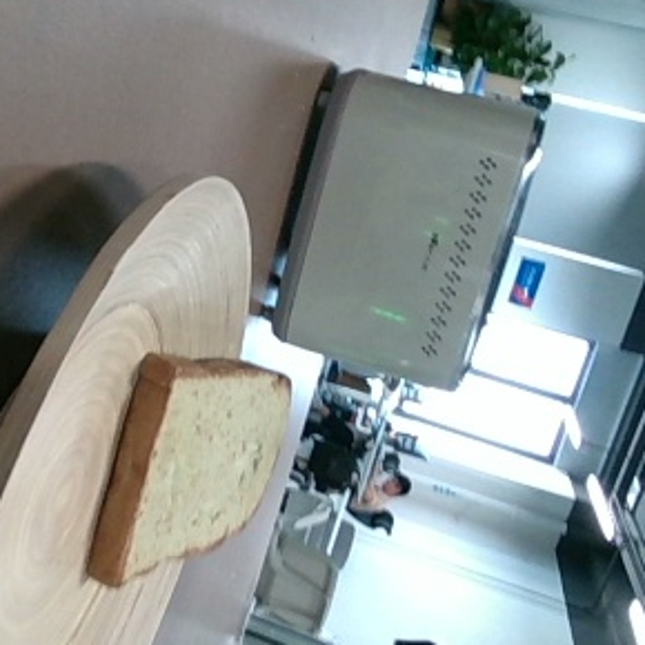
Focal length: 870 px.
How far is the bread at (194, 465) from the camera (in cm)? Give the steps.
Real span ≈ 10.2 cm
Edge pixels: (170, 559), (221, 361)
Span in the image = √((221 − 170)² + (559 − 361)²) = 204 px
Distance from the camera = focal length × real span ÷ span in the image = 870 × 10.2 ÷ 204 = 43.5 cm
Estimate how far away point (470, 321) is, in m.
0.70
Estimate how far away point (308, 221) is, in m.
0.72
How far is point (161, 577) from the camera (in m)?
0.51
